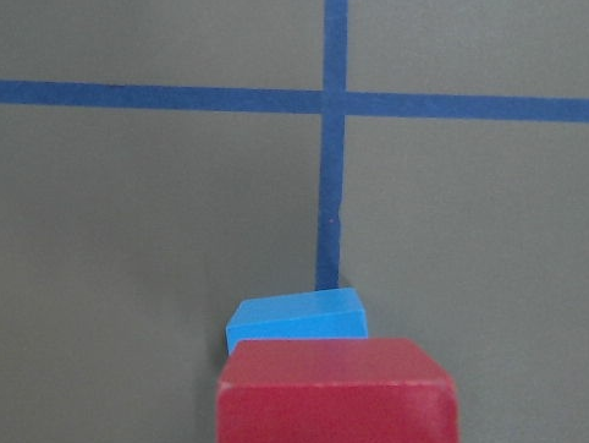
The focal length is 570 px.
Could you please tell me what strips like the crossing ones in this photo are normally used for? Marking lines or masking areas
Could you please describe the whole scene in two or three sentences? A red block is at the bottom of the view, with a light blue block partly hidden behind it. Two darker blue strips that look like tape cross each other on a plain grey surface.
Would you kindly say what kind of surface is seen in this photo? A plain, flat grey surface
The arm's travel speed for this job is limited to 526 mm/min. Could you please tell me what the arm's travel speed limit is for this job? 526 mm/min
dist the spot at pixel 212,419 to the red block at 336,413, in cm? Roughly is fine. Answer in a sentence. They're about 14 cm apart.
